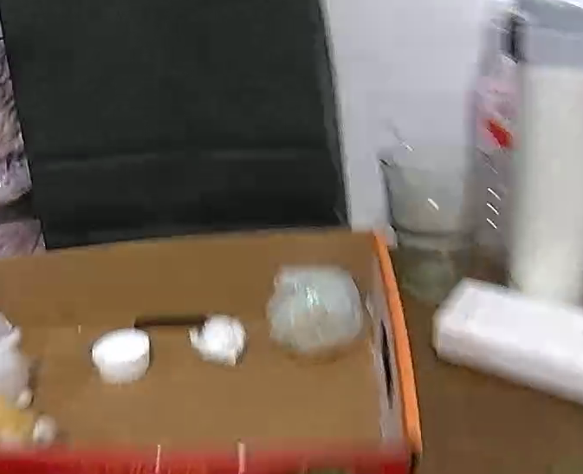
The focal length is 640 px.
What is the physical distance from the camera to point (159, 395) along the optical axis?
1.346 ft

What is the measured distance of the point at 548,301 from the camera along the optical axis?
45.3 centimetres

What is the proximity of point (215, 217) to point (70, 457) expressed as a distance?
27.4 centimetres

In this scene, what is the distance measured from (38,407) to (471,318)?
0.305 meters

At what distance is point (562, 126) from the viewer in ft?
1.321

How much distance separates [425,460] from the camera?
1.130 ft

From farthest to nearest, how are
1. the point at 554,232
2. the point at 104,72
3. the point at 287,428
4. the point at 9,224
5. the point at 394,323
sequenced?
the point at 9,224 > the point at 104,72 > the point at 554,232 > the point at 287,428 > the point at 394,323

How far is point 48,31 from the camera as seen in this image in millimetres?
473

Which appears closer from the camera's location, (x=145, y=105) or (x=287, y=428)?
(x=287, y=428)

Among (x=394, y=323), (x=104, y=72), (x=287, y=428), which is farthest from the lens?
(x=104, y=72)

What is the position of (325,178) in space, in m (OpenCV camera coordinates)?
(0.026, -0.044, 0.480)

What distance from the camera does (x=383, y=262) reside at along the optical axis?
414 mm

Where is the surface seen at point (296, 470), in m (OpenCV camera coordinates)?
(0.004, 0.097, 0.259)

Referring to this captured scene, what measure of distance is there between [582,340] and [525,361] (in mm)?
44

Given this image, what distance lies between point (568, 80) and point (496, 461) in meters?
0.240

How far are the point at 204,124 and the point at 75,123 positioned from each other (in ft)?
0.357

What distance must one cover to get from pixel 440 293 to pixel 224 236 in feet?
0.575

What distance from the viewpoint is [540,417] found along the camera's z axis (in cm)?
37.1

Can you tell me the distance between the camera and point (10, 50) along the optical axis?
0.480m

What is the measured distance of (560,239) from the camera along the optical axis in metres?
0.433

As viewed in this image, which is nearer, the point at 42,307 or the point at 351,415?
the point at 351,415

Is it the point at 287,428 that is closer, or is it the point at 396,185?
the point at 287,428

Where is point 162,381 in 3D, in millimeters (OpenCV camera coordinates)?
(-87, 98, 424)
